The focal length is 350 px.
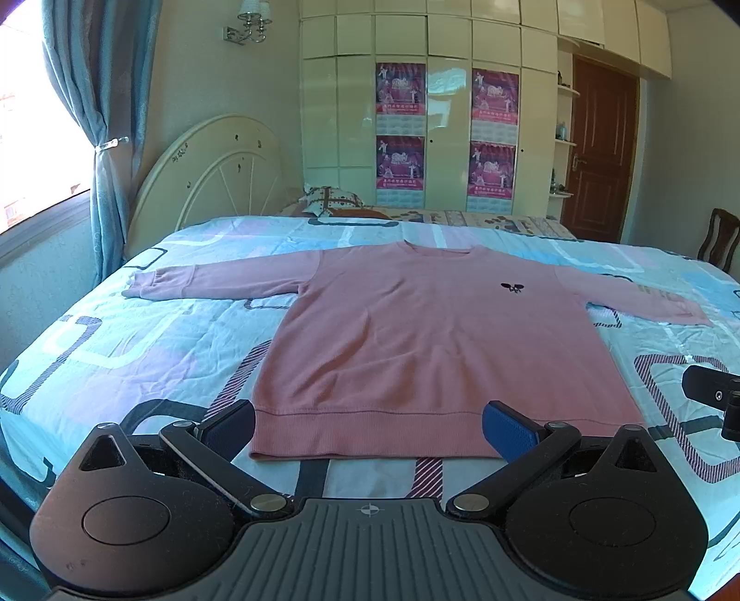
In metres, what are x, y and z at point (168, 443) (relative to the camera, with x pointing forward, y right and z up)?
(0.081, -0.057, -0.034)

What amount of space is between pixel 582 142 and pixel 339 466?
11.925ft

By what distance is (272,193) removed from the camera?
196.5 cm

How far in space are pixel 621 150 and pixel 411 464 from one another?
152.77 inches

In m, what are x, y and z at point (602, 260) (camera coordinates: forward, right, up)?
(0.737, 0.593, 0.159)

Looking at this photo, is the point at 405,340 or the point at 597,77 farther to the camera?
the point at 597,77

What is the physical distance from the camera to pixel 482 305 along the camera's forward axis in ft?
1.785

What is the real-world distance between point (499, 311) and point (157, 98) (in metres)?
1.344

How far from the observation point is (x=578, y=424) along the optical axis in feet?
1.052

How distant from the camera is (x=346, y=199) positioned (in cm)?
196.3

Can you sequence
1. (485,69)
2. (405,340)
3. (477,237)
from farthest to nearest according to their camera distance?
(485,69)
(477,237)
(405,340)

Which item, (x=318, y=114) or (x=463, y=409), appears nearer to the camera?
(x=463, y=409)

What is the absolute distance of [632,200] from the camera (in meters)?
2.763

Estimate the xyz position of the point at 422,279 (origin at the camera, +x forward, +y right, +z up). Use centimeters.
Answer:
(62.4, 9.2, 7.8)

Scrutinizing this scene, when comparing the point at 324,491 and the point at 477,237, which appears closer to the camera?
the point at 324,491

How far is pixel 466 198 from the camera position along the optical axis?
264.0 centimetres

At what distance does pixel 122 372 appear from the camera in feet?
1.267

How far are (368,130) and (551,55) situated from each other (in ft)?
5.580

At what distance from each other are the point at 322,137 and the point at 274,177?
81.7 cm

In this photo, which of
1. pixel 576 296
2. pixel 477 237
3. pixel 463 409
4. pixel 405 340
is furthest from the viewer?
pixel 477 237

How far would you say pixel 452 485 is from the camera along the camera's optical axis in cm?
27.8

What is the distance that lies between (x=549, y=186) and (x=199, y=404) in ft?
9.911

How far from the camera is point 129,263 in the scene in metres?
0.676
